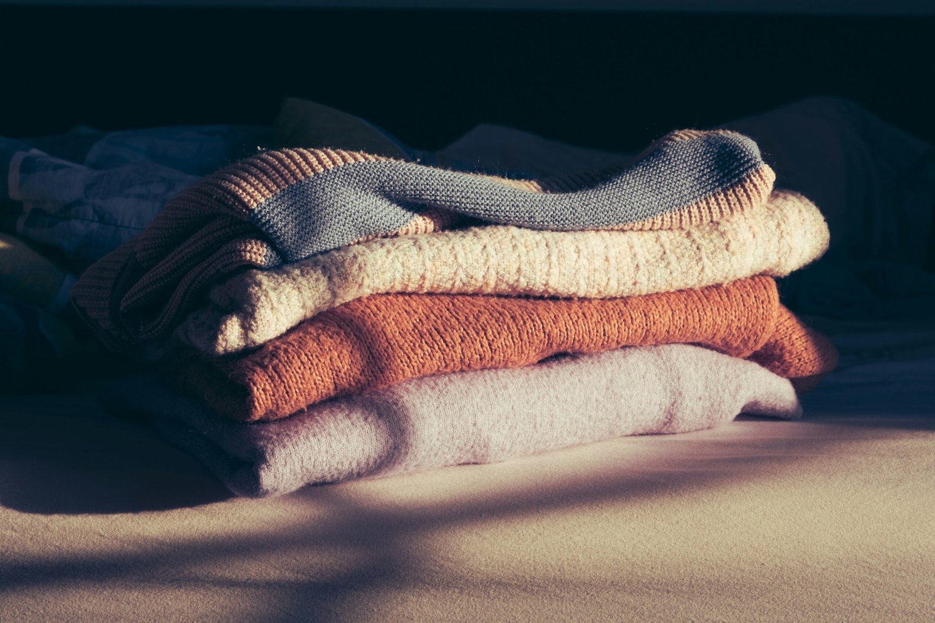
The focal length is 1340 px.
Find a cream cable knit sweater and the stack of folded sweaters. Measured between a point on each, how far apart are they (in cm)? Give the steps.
Cream cable knit sweater: pixel (511, 266), depth ≈ 73.0 cm
Stack of folded sweaters: pixel (459, 310), depth ≈ 72.8 cm
Gap in the image plane ≈ 3.7 cm
Depth gap = 73.0 - 72.8 = 0.2 cm
Distance = √(gap in the image plane² + depth gap²) = √(3.7² + 0.2²) = 3.7 cm
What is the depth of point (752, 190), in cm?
79.5
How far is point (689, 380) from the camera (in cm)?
79.3
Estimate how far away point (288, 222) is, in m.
0.696
